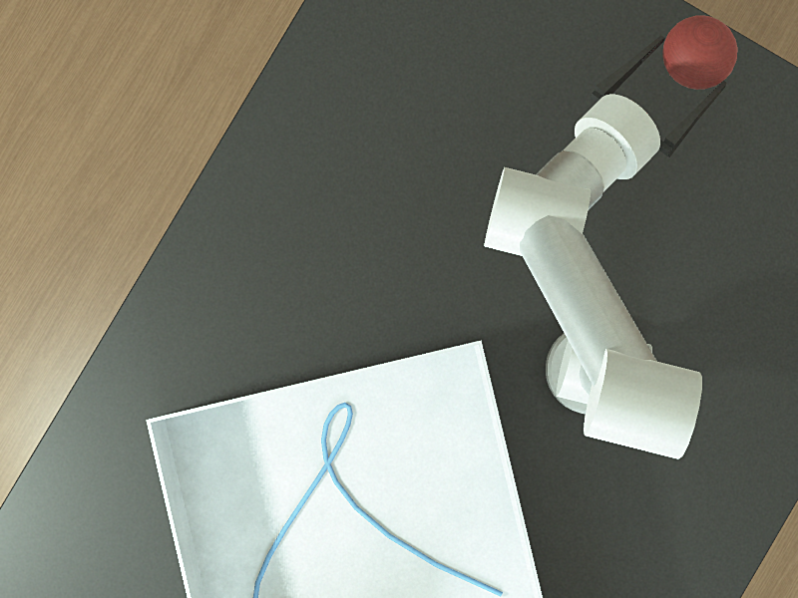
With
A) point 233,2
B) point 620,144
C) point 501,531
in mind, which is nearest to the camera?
point 620,144

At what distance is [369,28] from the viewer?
2.068 m

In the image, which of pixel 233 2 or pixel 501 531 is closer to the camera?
pixel 501 531

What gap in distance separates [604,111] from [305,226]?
0.479 meters

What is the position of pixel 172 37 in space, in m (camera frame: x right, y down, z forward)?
(-0.406, -0.469, 2.978)

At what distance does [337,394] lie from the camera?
6.724 feet

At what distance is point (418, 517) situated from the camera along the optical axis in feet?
6.708

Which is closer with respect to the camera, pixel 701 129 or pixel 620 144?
pixel 620 144

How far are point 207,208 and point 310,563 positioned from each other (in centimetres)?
45.6

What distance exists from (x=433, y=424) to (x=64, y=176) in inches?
46.53

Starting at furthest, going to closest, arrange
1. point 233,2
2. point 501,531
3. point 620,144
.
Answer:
point 233,2
point 501,531
point 620,144

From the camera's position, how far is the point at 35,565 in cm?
204.5

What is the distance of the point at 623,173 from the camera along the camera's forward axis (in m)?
1.757

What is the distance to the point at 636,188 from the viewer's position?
206.1 cm

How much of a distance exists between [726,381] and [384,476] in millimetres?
438

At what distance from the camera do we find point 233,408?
80.67 inches

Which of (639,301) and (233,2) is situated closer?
(639,301)

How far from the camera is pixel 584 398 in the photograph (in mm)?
1889

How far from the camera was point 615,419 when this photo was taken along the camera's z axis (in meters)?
1.526

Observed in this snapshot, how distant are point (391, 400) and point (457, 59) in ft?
1.414

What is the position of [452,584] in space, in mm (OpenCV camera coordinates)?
(66, 351, 2042)

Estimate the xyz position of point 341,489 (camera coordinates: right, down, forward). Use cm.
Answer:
(-7.0, 23.4, 203.9)

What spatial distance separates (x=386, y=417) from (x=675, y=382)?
0.588m
